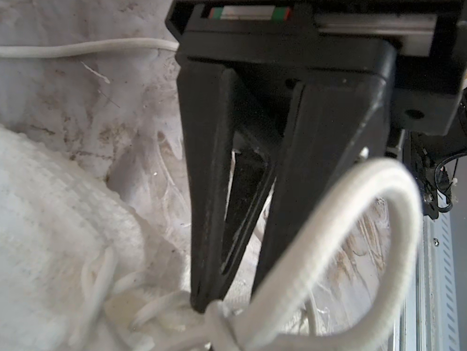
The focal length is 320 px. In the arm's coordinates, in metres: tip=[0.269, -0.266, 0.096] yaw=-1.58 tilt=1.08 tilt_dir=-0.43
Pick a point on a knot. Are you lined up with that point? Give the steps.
Knot: pixel (225, 337)
Going straight down, the gripper lands at: (242, 338)
Gap right in the picture ≈ -0.017 m
Gap up in the picture ≈ 0.001 m
Picture right, in the arm's axes = (cos(yaw), sin(yaw)) = (cos(-1.58), sin(-1.58)) = (-0.009, -1.000)
Picture up, in the arm's axes = (-sin(yaw), cos(yaw)) = (1.000, -0.009)
Move = gap right · picture right + gap up · picture up = -0.017 · (-0.009, -1.000) + 0.001 · (1.000, -0.009) = (0.001, 0.017) m
Target = tip + move = (0.269, -0.266) + (0.001, 0.017) = (0.270, -0.249) m
Length of the move = √(0.001² + 0.017²) = 0.017 m
Lined up (within 0.02 m)? 0.017 < 0.02, so yes
